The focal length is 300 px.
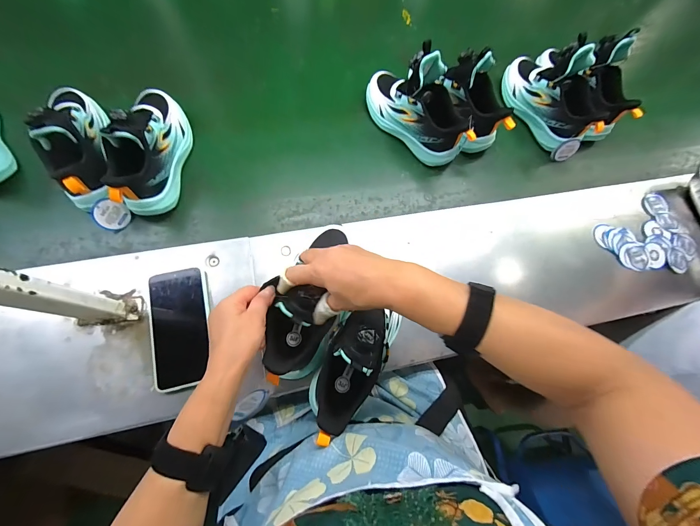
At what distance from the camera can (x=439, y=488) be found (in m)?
0.201

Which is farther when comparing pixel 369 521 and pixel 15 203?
pixel 15 203

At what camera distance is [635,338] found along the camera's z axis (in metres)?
0.536

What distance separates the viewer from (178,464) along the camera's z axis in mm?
278

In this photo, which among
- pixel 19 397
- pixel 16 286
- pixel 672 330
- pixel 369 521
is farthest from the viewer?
pixel 672 330

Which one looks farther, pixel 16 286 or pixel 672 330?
pixel 672 330

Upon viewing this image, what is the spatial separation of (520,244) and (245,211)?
1.596ft

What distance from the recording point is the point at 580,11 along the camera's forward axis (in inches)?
39.50

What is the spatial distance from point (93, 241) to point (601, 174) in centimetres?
90.9

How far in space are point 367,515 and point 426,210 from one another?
1.465 feet

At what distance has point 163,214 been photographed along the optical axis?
0.477 m

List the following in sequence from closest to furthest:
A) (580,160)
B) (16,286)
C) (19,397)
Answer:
(16,286) → (19,397) → (580,160)

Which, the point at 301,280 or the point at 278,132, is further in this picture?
the point at 278,132

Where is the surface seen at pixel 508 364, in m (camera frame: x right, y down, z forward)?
(0.138, 0.088, 0.258)

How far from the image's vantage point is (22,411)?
387mm

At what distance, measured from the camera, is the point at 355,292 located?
0.943 feet

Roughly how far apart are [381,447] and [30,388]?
0.467 m

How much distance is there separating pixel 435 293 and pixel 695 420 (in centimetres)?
18.2

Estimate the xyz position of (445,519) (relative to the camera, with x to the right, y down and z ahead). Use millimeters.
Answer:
(55, 147, 171)

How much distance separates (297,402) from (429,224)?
0.362 meters

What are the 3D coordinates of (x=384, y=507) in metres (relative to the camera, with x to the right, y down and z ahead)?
(0.022, 0.157, 0.191)

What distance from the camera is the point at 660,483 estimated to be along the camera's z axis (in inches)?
6.48

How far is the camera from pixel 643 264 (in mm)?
509
